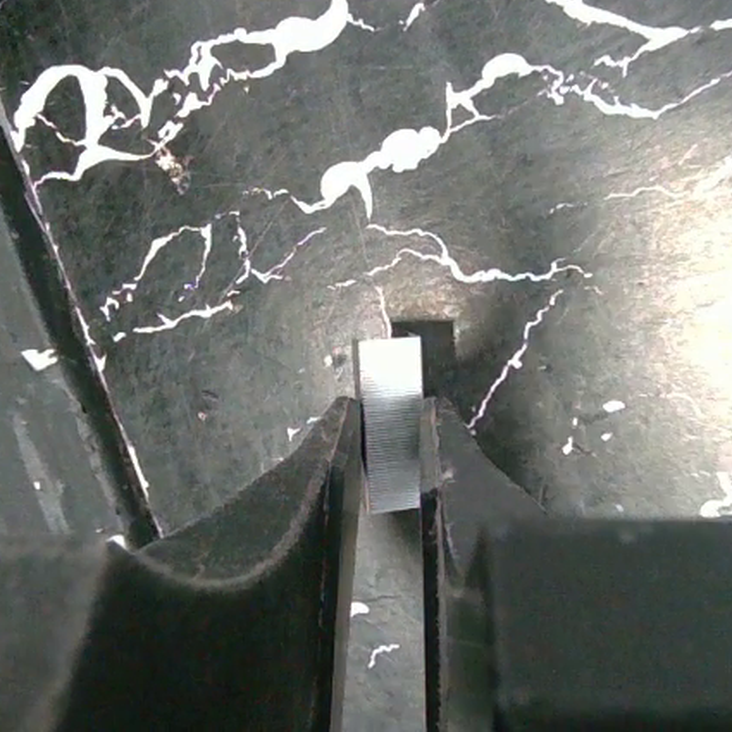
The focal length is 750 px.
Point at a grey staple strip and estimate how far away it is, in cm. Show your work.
Pixel: (390, 360)
Edges: (388, 340), (396, 510)
Size in the image = √((396 − 388)² + (510 − 340)²) = 170 px
True size ≈ 3.5 cm
Depth = focal length × true size / size in the image = 750 × 3.5 / 170 = 15.4 cm
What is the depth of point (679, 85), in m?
0.15
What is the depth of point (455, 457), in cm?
10.8
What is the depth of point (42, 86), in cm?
17.7
